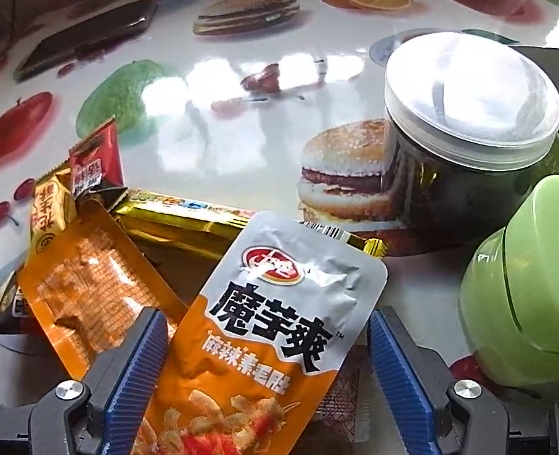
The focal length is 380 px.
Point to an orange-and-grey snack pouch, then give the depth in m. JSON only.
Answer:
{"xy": [248, 386], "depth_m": 0.106}

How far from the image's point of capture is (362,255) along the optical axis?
0.130 m

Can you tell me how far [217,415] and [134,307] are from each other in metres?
0.050

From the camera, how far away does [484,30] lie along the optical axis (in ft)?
0.763

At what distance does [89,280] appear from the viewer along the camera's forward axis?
13.4cm

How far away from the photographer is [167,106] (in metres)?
0.231

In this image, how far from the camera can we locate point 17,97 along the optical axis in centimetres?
29.7

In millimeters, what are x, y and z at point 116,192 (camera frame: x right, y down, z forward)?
(-78, -16, 170)

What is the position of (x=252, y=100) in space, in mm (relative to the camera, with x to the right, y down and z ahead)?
(-16, -76, 219)

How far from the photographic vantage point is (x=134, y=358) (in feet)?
0.293

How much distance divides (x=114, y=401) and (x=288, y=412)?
0.054 metres

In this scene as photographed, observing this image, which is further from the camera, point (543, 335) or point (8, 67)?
point (8, 67)

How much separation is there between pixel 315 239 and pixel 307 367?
4.5 cm

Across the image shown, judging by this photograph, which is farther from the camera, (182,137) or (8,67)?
(8,67)

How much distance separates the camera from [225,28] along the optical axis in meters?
0.278

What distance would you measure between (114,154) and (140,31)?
0.642 ft

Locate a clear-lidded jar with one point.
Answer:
[469,139]

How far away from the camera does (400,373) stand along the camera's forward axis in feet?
0.286

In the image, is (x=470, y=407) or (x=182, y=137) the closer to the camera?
(x=470, y=407)
